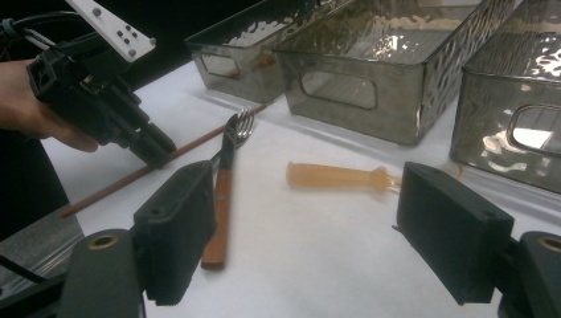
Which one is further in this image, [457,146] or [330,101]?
[330,101]

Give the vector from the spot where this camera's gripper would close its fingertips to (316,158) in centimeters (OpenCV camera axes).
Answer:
(2.5, -0.7, 15.6)

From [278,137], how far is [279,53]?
84 millimetres

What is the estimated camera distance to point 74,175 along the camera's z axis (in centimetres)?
35.0

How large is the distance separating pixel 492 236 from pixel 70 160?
45.3cm

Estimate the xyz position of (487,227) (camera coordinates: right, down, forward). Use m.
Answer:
(0.048, 0.016, 0.066)

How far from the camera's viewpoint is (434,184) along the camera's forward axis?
0.082 meters

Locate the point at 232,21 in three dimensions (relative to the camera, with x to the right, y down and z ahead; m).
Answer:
(-0.076, -0.218, 0.456)

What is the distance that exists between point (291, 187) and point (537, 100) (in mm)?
170

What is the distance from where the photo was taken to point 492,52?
211 mm

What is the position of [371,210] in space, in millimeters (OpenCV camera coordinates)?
(67, 38, 212)

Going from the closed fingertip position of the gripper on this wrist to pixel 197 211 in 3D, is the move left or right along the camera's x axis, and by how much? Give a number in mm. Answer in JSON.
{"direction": "left", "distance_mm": 32}

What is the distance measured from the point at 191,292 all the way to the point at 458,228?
0.178m

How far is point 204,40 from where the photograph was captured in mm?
431

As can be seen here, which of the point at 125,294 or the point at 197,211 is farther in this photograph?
the point at 197,211

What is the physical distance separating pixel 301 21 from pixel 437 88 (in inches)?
7.60

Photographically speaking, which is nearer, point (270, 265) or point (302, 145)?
point (270, 265)

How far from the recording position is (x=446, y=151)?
23.6cm

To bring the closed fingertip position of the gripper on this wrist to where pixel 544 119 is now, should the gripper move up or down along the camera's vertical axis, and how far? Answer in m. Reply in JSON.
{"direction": "up", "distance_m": 0.029}

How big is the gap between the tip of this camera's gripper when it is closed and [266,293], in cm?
10.8

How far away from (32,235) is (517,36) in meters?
1.691

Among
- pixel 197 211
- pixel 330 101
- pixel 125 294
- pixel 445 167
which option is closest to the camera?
pixel 125 294

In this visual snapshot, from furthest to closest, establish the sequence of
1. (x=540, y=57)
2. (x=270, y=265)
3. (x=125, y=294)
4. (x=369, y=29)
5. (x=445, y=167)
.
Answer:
(x=369, y=29), (x=540, y=57), (x=445, y=167), (x=270, y=265), (x=125, y=294)

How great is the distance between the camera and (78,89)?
242 mm

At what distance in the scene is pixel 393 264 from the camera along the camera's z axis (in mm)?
178

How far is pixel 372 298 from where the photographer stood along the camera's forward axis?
0.544 ft

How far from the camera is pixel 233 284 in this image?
0.633 feet
